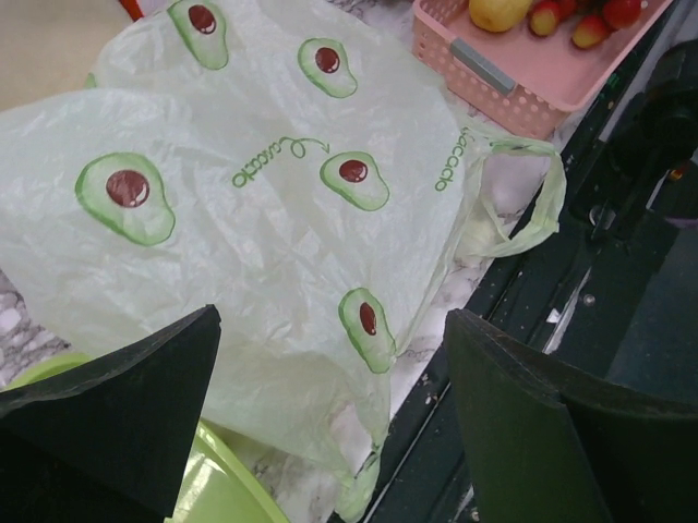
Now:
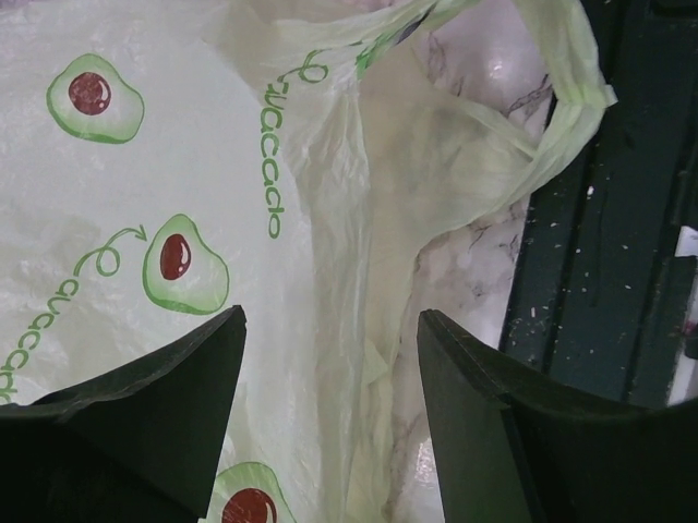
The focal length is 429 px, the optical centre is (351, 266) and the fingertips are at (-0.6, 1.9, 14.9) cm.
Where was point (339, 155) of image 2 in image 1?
[476, 176]
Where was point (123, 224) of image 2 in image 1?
[314, 136]
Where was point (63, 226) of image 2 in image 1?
[274, 113]
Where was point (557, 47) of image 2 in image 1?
[549, 195]
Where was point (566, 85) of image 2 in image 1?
[541, 214]
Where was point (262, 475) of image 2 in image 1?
[372, 299]
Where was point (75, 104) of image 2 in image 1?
[316, 58]
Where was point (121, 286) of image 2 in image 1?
[304, 166]
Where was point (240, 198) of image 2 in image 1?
[421, 165]
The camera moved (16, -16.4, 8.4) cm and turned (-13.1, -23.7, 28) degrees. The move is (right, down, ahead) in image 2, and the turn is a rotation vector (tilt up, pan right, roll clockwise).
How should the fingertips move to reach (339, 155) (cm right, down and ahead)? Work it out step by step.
Same point in image 1: (476, 176)
Lens distortion: small
Without the rotation = (476, 176) rotated by (13.1, 23.7, -28) degrees = (616, -85)
Disparity in x = 616 - 339 = 277 px
Pixels from centre = 616 - 351 = 265 px
Depth = (focal length * move right - pixels from centre * move ahead) / disparity = (429 * 16 - 265 * 8.4) / 277 = (6864 - 2226) / 277 = 4638 / 277 = 16.7 cm
Right of the camera = (x - centre x) * depth / focal length = (339 - 351) * 16.7 / 429 = -0.5 cm
Down from the camera = (y - centre y) * depth / focal length = (155 - 266) * 16.7 / 429 = -4.3 cm
From the fingertips = (right, down, depth) - fingertips = (-0.5, -4.3, 16.7) - (-0.6, 1.9, 14.9) = (0.1, -6.2, 1.8) cm
Between the fingers? no
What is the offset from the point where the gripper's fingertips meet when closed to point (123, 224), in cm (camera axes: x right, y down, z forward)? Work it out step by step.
Same point in image 1: (314, 136)
Lens distortion: small
Without the rotation = (314, 136) rotated by (13.1, 23.7, -28) degrees = (403, 10)
Disparity in x = 403 - 123 = 280 px
Pixels from centre = 403 - 351 = 52 px
Depth = (focal length * move right - pixels from centre * move ahead) / disparity = (429 * 16 - 52 * 8.4) / 280 = (6864 - 436.8) / 280 = 6427.2 / 280 = 23.0 cm
Right of the camera = (x - centre x) * depth / focal length = (123 - 351) * 23.0 / 429 = -12.2 cm
Down from the camera = (y - centre y) * depth / focal length = (224 - 266) * 23.0 / 429 = -2.3 cm
From the fingertips = (right, down, depth) - fingertips = (-12.2, -2.3, 23.0) - (-0.6, 1.9, 14.9) = (-11.6, -4.2, 8.1) cm
Between the fingers? no
